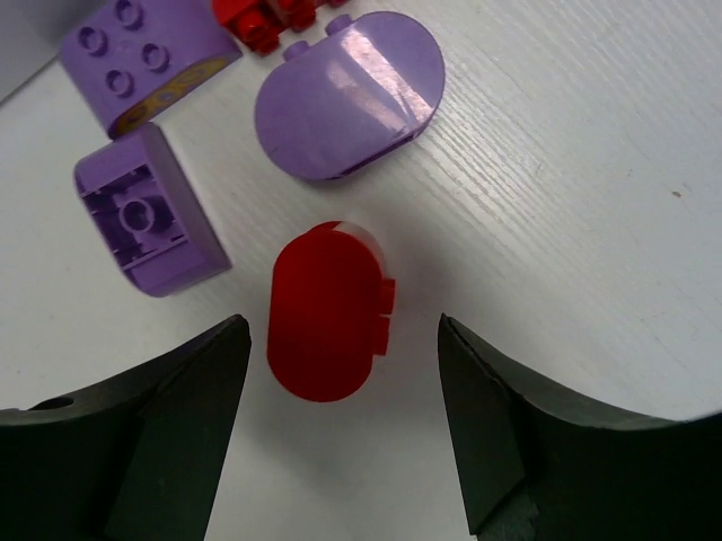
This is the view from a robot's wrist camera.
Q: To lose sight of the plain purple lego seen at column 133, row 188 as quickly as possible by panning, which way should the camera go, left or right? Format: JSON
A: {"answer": "right"}
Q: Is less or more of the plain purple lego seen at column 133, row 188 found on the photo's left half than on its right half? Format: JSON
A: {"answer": "more"}
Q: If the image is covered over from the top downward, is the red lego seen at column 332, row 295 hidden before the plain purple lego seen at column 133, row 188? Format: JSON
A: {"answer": "no"}
